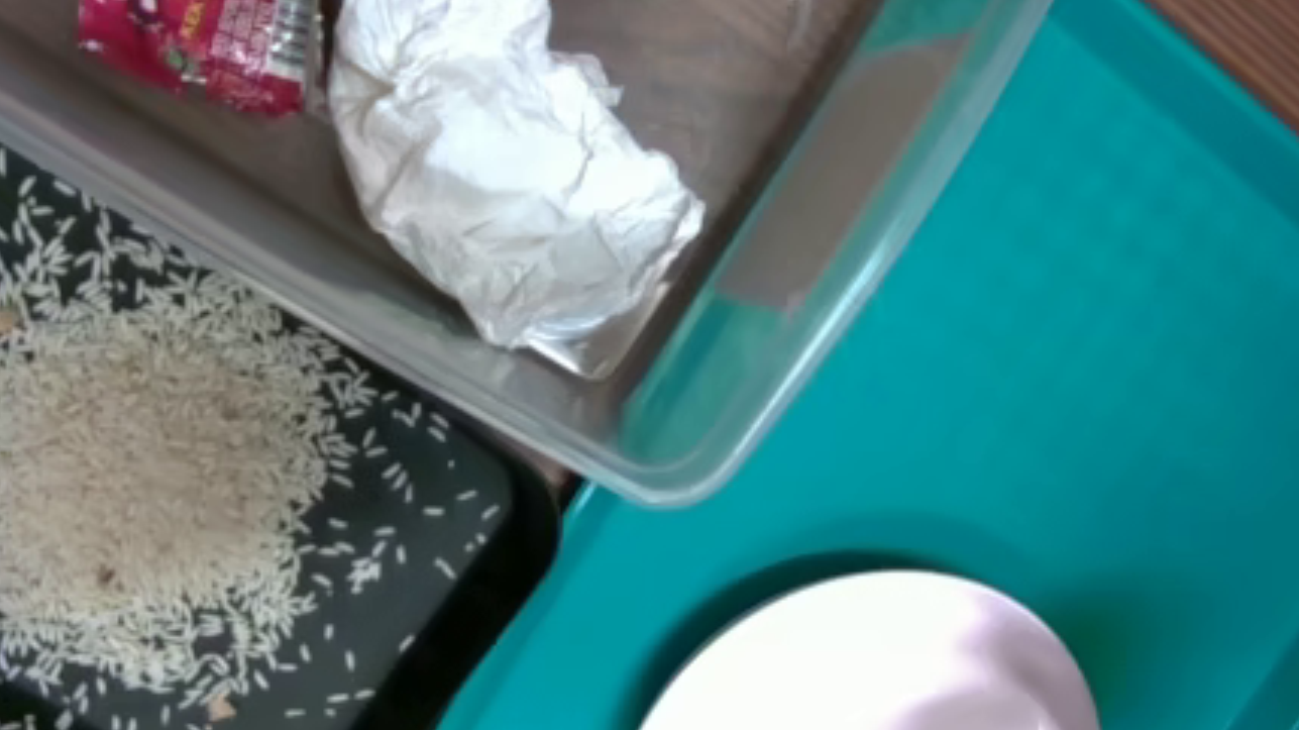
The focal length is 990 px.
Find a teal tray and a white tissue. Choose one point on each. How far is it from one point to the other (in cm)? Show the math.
Teal tray: at (1155, 407), depth ≈ 35.8 cm
White tissue: at (516, 195), depth ≈ 25.5 cm
Offset in the image plane ≈ 23.0 cm
Depth offset = 35.8 − 25.5 = 10.3 cm
Straight-line distance = √(offset in the image plane² + depth offset²) = √(23.0² + 10.3²) = 25.2 cm
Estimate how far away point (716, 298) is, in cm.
29.5
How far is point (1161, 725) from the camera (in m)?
0.39
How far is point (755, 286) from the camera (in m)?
0.27
